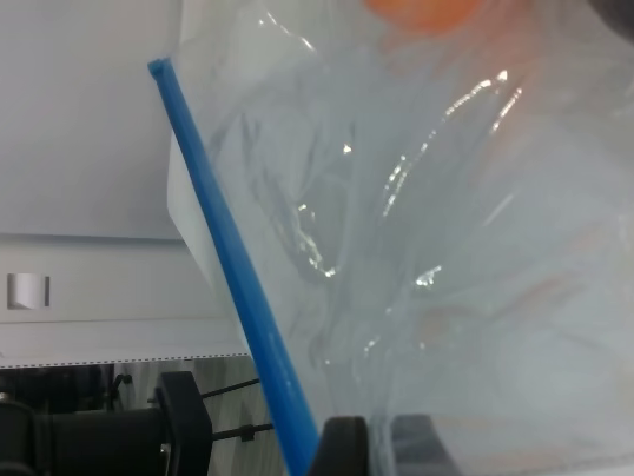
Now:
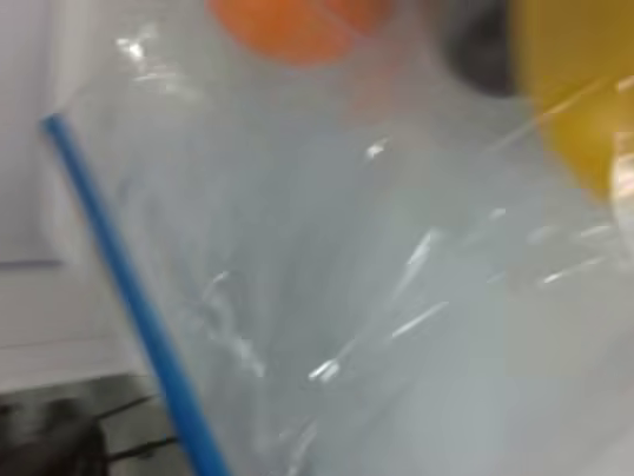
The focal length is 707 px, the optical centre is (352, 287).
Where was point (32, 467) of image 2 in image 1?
on the gripper
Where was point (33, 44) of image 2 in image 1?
[173, 29]
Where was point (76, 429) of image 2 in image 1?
on the gripper
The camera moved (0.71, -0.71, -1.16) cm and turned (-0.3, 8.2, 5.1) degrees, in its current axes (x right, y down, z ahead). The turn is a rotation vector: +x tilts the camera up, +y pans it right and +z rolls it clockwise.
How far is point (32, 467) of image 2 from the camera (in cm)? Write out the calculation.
Same point in image 1: it moves with the camera, so can't triangulate
Depth ≈ 9.8 cm
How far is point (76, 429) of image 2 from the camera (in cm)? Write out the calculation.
Same point in image 1: it moves with the camera, so can't triangulate
Depth ≈ 11.0 cm
